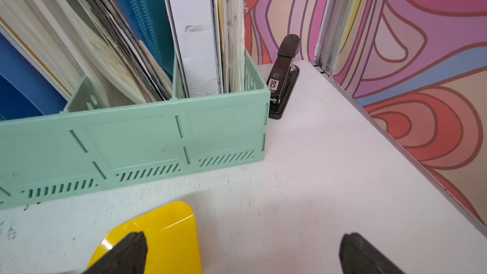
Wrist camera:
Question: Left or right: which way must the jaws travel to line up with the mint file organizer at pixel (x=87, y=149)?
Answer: I'd say left.

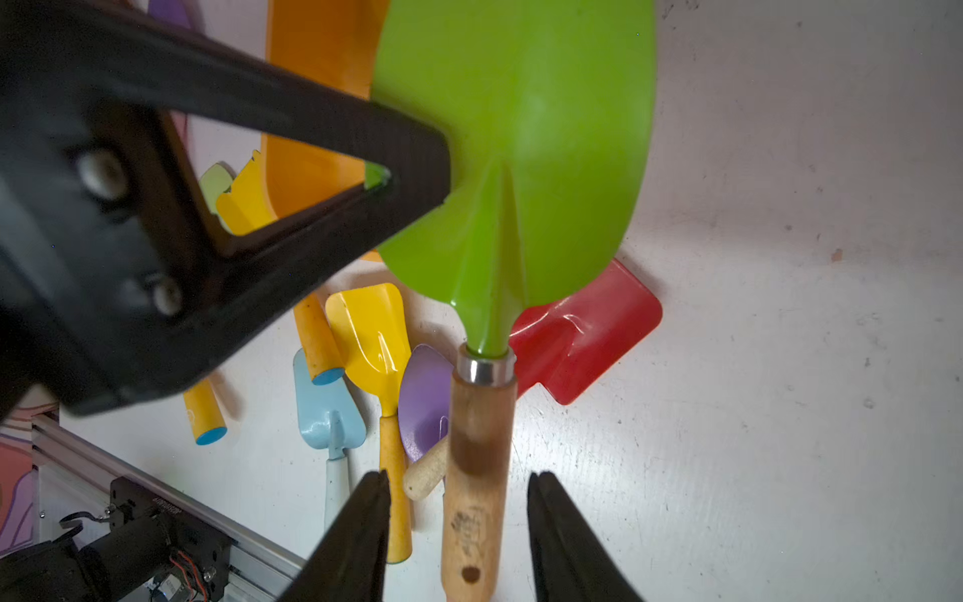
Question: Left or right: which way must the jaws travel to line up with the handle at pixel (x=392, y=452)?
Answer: I'd say left.

